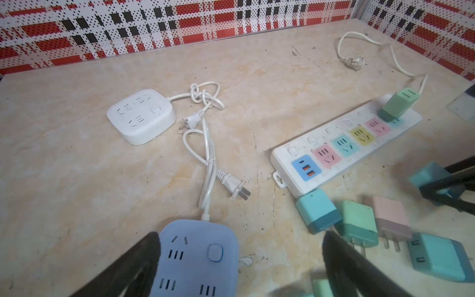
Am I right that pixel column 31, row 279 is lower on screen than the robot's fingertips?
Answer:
yes
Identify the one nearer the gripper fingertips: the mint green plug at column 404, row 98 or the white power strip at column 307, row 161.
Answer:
white power strip
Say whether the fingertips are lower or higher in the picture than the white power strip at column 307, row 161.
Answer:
lower
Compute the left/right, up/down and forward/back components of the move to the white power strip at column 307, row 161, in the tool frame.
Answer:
10.4 cm to the right, 4.7 cm down, 15.8 cm forward
